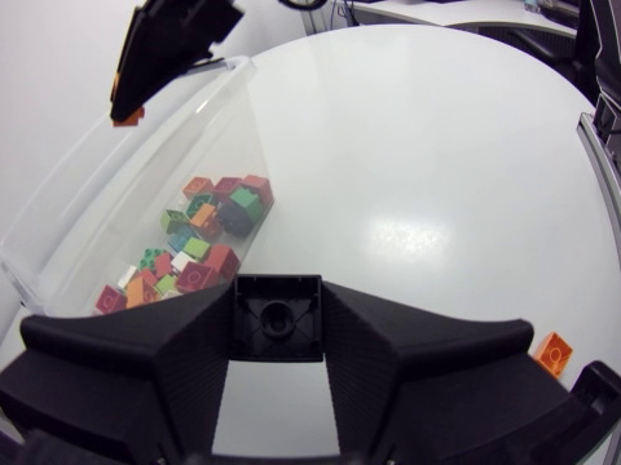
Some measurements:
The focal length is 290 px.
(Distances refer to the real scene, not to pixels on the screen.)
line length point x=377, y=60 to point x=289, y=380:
64.1 centimetres.
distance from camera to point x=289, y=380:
23.3 centimetres.
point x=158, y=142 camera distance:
56.2 centimetres.
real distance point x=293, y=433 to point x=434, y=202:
27.5 centimetres.
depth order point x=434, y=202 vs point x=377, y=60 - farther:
Point x=377, y=60.
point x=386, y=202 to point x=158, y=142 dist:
50.7 centimetres.
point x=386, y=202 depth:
33.0 centimetres.
